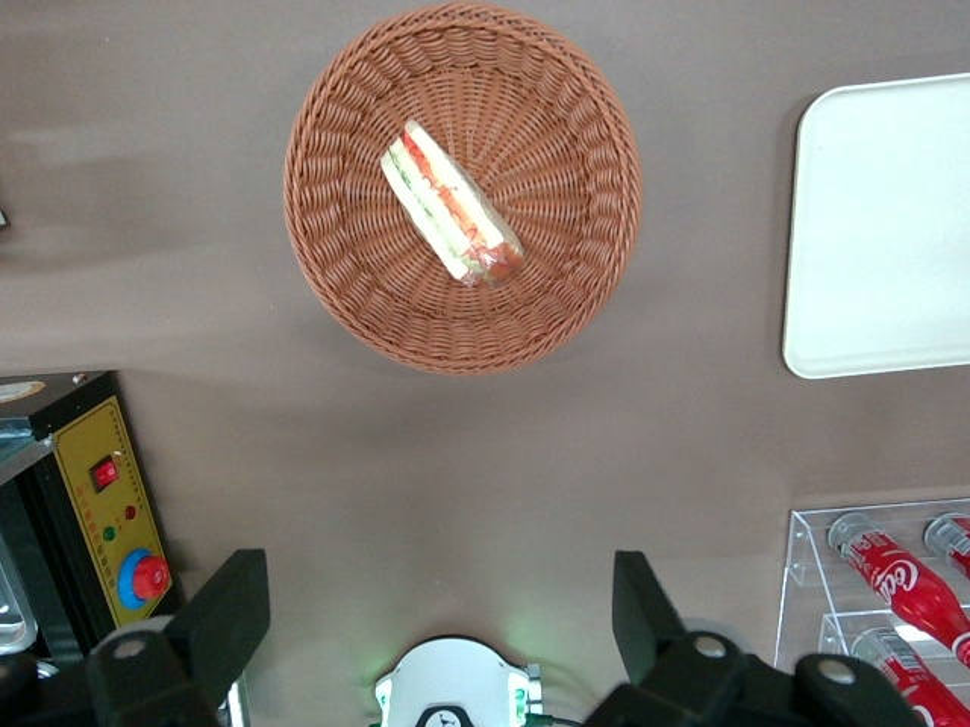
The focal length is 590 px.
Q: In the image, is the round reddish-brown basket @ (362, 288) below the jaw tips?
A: No
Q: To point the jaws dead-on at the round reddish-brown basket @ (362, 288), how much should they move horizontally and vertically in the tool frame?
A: Left 4.0 inches, up 2.5 inches
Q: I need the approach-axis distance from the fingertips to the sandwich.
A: 11.7 inches
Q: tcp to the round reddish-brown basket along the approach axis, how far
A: 15.4 inches
